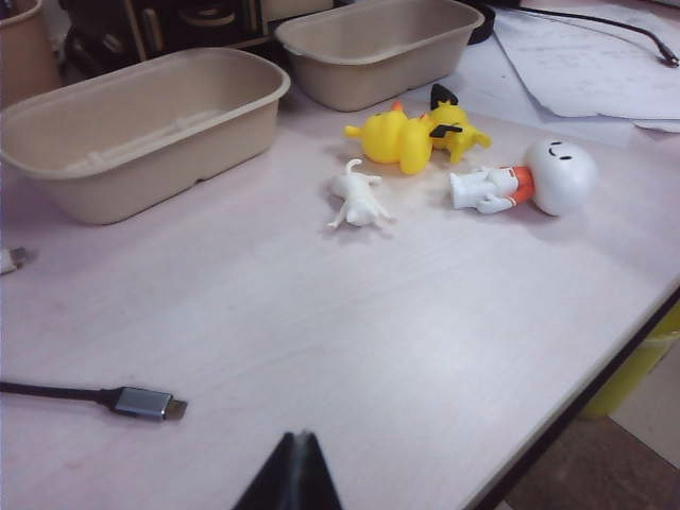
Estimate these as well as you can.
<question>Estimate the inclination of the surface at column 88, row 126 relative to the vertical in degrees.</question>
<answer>11°.</answer>
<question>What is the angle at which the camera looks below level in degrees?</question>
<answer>44°.</answer>
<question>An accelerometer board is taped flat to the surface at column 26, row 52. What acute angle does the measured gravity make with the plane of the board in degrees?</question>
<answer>9°.</answer>
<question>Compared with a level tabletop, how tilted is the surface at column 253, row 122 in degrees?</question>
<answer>75°.</answer>
